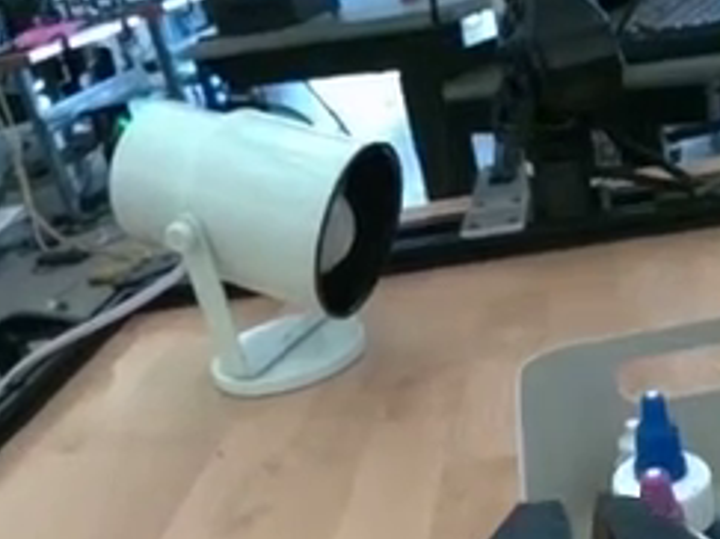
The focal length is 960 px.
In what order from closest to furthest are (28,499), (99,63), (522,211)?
(28,499) → (522,211) → (99,63)

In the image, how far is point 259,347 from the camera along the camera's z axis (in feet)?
2.132

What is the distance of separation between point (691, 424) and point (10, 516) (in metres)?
0.384

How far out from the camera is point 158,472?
0.563m

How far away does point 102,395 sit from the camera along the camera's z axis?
0.693 metres

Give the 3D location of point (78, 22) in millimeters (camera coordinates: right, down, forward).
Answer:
(-1235, -1093, 4595)

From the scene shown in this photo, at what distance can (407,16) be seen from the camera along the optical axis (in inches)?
48.74

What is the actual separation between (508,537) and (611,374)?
0.297 m

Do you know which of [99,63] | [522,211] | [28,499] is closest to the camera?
[28,499]

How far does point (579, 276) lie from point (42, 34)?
4239 millimetres

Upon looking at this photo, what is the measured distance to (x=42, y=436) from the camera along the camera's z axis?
25.50 inches

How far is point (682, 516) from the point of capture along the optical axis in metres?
0.252

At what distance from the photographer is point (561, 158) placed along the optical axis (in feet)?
2.407

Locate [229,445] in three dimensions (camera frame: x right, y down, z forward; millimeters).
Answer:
(-75, 105, 572)

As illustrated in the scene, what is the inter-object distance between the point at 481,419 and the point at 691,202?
0.970 feet

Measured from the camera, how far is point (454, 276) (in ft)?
2.430

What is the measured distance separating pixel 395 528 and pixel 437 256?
347mm

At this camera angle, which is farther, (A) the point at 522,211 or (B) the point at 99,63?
(B) the point at 99,63

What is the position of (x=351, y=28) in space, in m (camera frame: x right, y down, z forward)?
(-0.006, -0.303, 1.259)

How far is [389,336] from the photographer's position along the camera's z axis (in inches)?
26.21

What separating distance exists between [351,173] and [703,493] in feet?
1.253

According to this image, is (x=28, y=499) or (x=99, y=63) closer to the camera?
(x=28, y=499)
